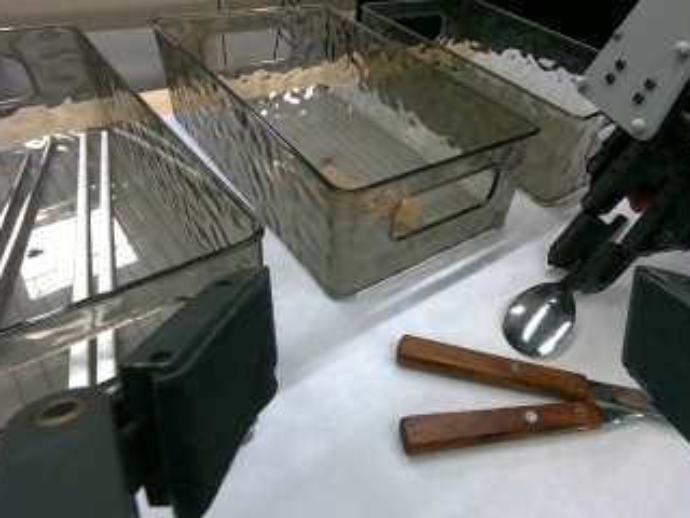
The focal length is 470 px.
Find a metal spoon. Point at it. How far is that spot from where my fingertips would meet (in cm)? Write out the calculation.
Where the fingertips would meet: at (453, 290), depth ≈ 11.4 cm
Metal spoon: at (540, 318), depth ≈ 27.1 cm
Ahead = object depth - fingertip depth = 27.1 - 11.4 = 15.7 cm
Right of the fingertips ≈ 6.4 cm
Down from the fingertips ≈ 2.6 cm
Straight-line distance = √(ahead² + right² + down²) = √(15.7² + 6.4² + 2.6²) = 17.2 cm
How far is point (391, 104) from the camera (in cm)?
40.6
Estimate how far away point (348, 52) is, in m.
0.43
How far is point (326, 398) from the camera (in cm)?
22.4
